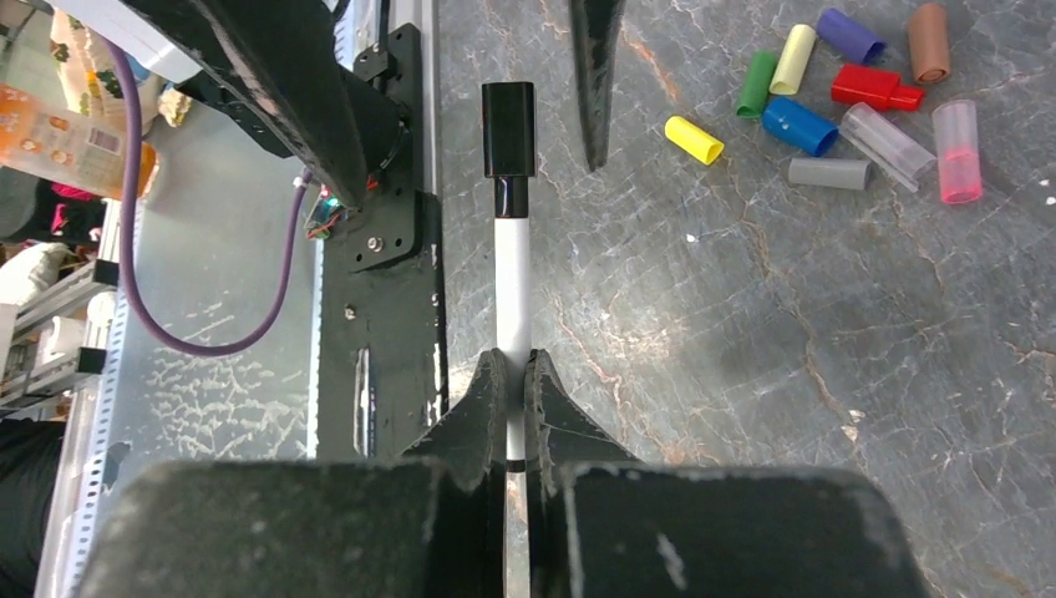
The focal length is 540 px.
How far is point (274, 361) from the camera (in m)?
0.433
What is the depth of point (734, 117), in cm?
27.0
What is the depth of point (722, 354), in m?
0.248
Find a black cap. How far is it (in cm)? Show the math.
Pixel: (507, 99)
Endpoints: (508, 82), (509, 176)
Size in pixels = sqrt((509 - 508)^2 + (176 - 82)^2) = 94 px
Physical size: about 2.3 cm
Distance from the camera = focal length * physical size / size in pixels = 540 * 2.3 / 94 = 13.2 cm
